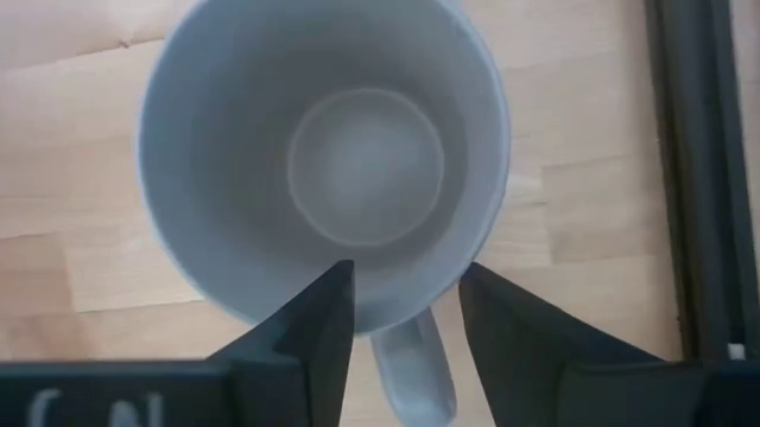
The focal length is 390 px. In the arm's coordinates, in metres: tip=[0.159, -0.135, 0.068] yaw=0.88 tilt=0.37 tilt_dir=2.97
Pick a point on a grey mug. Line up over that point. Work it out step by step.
Grey mug: at (327, 167)
Spot straight below the gripper: (415, 280)
Gap right in the image ≈ -0.042 m
Gap up in the image ≈ 0.037 m
Image right, in the arm's axes = (cos(yaw), sin(yaw)) = (cos(0.88), sin(0.88)) = (0.637, 0.771)
Image up, in the arm's axes = (-sin(yaw), cos(yaw)) = (-0.771, 0.637)
Move = gap right · image right + gap up · image up = -0.042 · (0.637, 0.771) + 0.037 · (-0.771, 0.637) = (-0.055, -0.009) m
New position = tip + move = (0.159, -0.135) + (-0.055, -0.009) = (0.104, -0.144) m
Distance to move = √((-0.055)² + (-0.009)²) = 0.056 m
Already lined up (within 0.02 m)? 0.056 ≥ 0.02, so no
